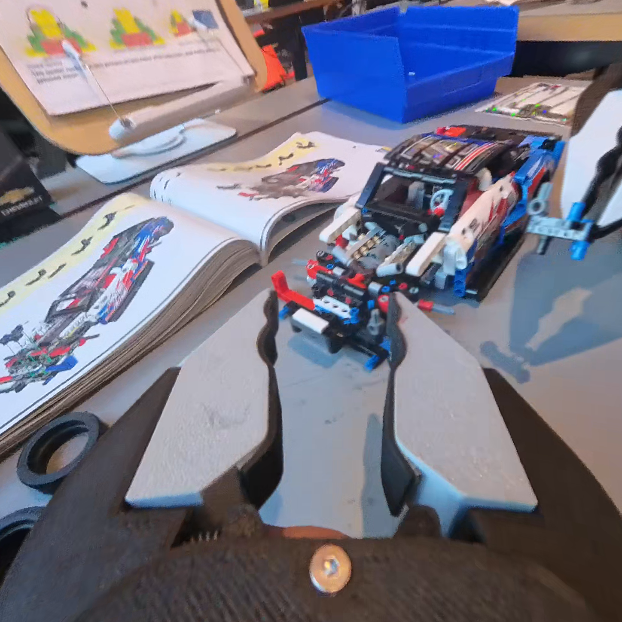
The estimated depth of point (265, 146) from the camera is 53.3cm.
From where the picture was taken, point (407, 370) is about 9.0cm away.
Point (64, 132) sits 40.8cm from the camera.
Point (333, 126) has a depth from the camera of 55.6cm.
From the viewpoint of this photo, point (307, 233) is 33.9cm away.
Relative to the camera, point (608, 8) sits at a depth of 50.1cm.
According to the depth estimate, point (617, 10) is 47.9cm from the camera.
